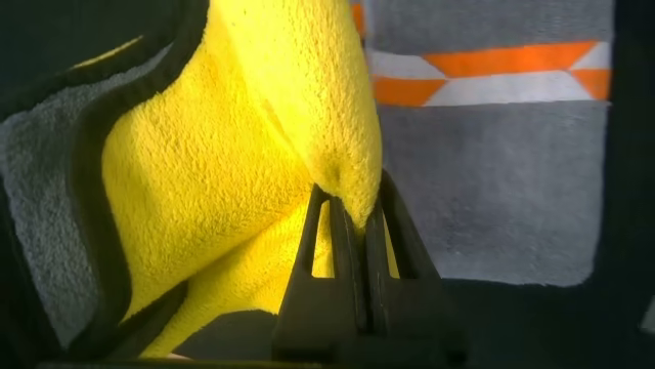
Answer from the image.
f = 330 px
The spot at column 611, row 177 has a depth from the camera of 20.9 centimeters.
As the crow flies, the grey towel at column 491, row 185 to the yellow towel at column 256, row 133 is 16.8 centimeters.
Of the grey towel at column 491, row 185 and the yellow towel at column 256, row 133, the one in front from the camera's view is the yellow towel.
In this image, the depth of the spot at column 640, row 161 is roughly 20.5 centimeters.
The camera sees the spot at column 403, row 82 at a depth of 22.8 centimeters.
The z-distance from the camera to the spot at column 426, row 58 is 22.2 centimeters.
